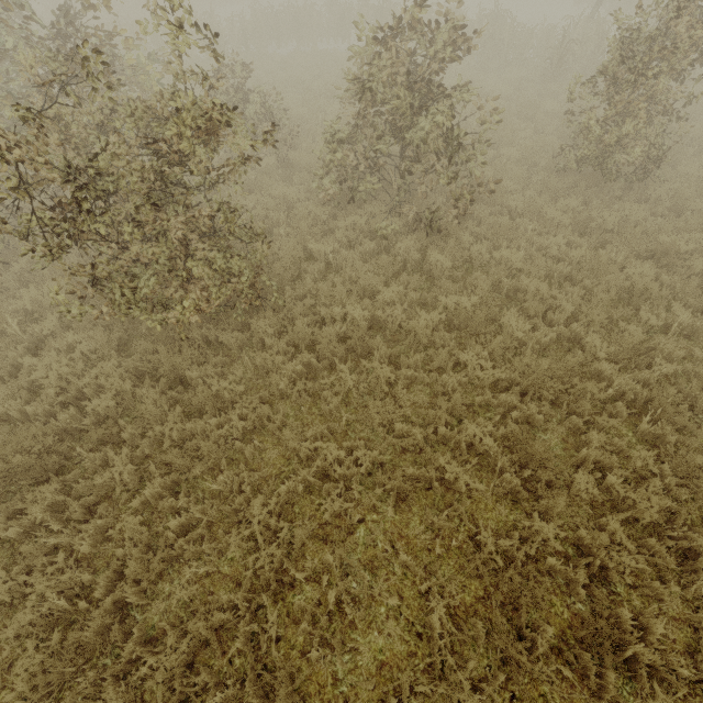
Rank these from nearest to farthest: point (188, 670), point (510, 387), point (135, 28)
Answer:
point (188, 670)
point (510, 387)
point (135, 28)

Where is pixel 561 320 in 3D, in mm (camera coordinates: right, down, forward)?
(3696, -550, 6176)

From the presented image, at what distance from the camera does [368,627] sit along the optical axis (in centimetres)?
382

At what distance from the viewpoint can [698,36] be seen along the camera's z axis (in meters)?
6.05

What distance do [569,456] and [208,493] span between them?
502 cm

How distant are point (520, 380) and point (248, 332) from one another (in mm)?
4618

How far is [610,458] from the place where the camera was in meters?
4.74

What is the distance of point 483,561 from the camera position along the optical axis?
4.17m

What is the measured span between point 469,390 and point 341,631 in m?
3.61

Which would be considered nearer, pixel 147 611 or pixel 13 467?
pixel 147 611

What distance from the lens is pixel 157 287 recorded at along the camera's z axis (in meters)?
4.71

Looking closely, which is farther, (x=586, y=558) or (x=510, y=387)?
(x=510, y=387)

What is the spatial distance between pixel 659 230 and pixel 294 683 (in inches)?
399

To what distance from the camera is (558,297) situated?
6562mm

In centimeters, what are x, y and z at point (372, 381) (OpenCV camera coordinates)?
(35, 50, 579)

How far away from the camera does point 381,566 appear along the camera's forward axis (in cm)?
417

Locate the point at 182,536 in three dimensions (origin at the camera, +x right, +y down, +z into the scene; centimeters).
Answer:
(-212, 233, 443)

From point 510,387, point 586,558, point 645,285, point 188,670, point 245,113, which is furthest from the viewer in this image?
point 245,113

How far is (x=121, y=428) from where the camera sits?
212 inches

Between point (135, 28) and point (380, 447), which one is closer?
point (380, 447)

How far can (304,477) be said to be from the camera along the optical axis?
4.62 m

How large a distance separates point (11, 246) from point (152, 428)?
5.76m

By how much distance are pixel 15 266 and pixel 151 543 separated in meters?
6.35
